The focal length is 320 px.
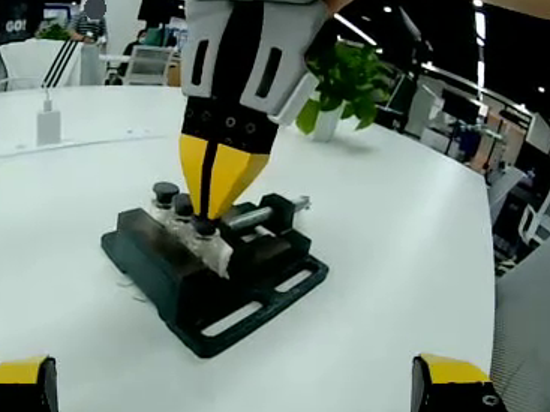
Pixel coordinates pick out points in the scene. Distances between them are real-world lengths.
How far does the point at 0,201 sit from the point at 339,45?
2.516ft

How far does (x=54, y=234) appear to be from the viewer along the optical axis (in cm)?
21.8

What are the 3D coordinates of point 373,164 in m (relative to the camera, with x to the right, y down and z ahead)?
(0.251, -0.107, 0.772)

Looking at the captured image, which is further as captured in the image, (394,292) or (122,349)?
(394,292)

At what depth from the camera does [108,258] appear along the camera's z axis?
0.707 ft

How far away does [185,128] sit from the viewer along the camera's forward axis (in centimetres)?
17.1

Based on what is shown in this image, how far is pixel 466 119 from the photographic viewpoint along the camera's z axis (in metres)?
4.154

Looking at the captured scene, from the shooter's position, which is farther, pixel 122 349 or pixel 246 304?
pixel 246 304

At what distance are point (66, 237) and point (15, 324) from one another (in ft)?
0.328

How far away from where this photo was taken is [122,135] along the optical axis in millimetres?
480

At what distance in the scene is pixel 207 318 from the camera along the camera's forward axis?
190 millimetres

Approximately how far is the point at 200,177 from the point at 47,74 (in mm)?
1046

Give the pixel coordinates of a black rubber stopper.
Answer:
(207, 228)

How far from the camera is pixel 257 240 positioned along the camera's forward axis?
0.827ft

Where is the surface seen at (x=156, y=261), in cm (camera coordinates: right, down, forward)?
(-6.9, 3.2, 17.4)

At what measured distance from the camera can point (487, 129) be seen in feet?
14.588

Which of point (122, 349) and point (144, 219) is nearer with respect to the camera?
point (122, 349)

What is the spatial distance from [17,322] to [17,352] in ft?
0.077
